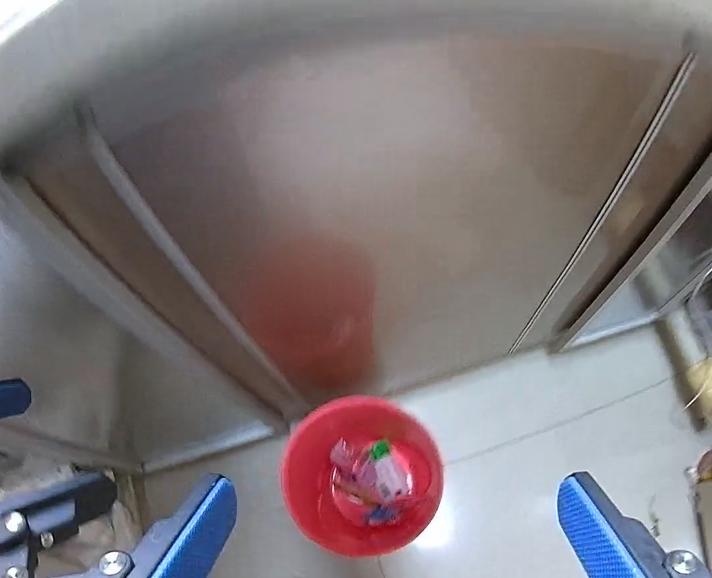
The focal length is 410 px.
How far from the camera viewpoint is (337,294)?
36.0cm

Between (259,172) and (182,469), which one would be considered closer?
(259,172)

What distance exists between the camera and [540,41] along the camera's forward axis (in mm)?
165

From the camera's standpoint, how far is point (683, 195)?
31.3 cm

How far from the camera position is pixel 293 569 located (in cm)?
60.5

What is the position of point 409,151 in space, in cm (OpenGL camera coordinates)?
(3.0, 8.2, -22.9)

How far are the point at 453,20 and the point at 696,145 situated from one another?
0.901 feet

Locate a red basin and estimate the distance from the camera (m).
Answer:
(300,474), 0.519 m

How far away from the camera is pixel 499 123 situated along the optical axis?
219 mm

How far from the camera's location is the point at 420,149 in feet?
0.750

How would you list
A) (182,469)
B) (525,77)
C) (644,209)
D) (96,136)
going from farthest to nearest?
1. (182,469)
2. (644,209)
3. (525,77)
4. (96,136)

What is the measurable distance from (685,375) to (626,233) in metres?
0.586

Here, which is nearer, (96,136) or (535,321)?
(96,136)

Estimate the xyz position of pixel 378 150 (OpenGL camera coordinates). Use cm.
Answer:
(1.1, 7.9, -22.1)

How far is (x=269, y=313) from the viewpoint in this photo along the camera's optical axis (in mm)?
350

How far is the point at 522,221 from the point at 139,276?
302 millimetres

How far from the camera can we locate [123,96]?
0.136 metres

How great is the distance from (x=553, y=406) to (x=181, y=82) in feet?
2.556
